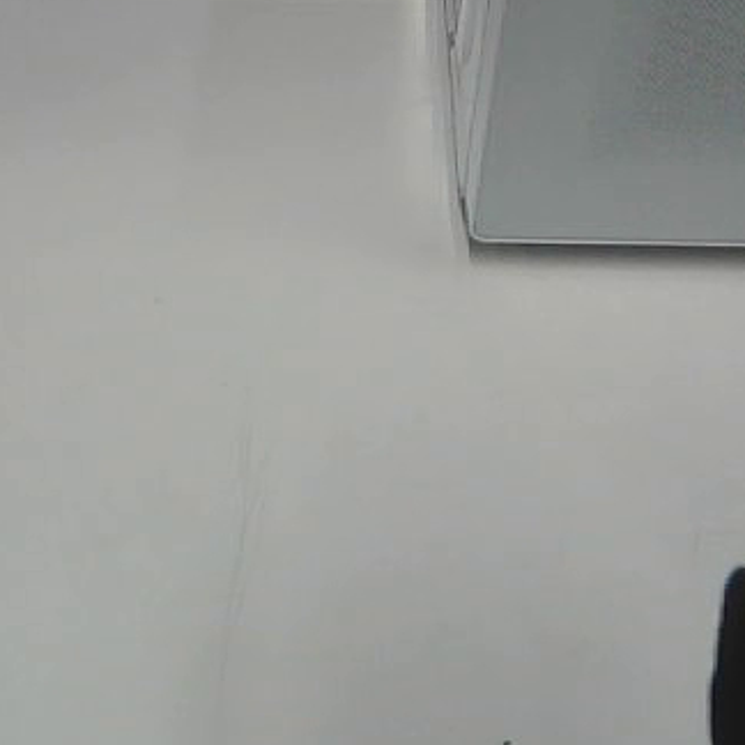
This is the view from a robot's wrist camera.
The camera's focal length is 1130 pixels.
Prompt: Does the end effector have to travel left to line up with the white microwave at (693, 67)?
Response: no

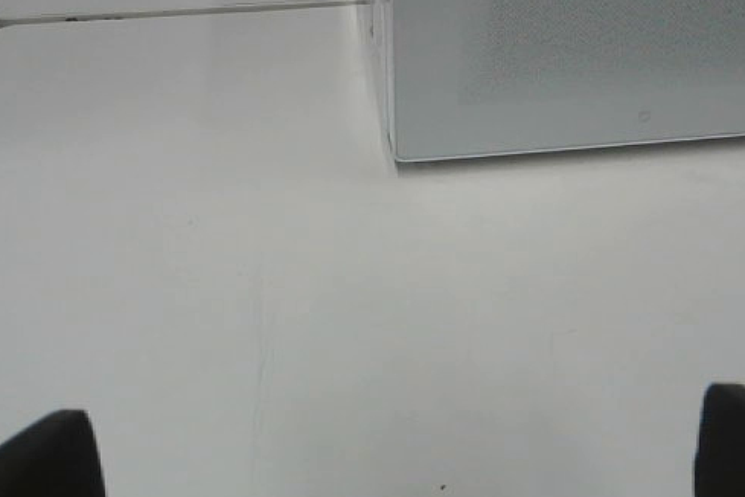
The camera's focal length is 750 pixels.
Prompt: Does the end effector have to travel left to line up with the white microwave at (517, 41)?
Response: no

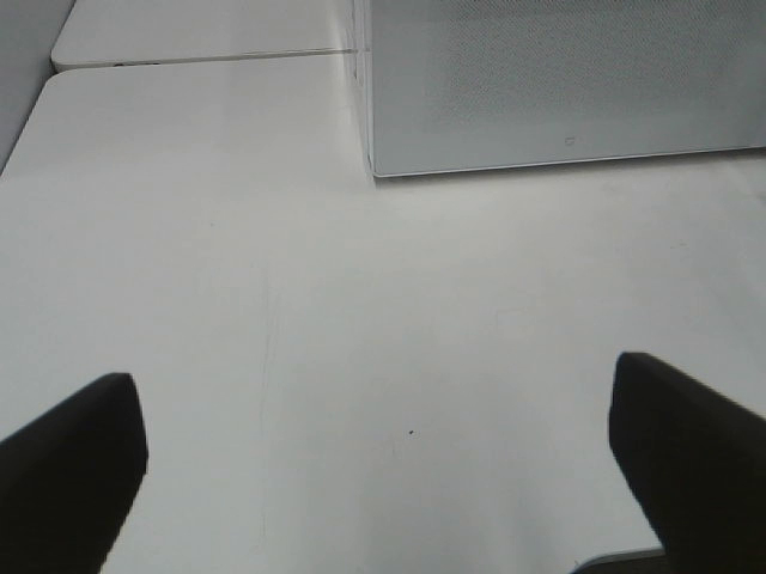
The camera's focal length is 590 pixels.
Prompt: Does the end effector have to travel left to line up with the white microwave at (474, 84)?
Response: no

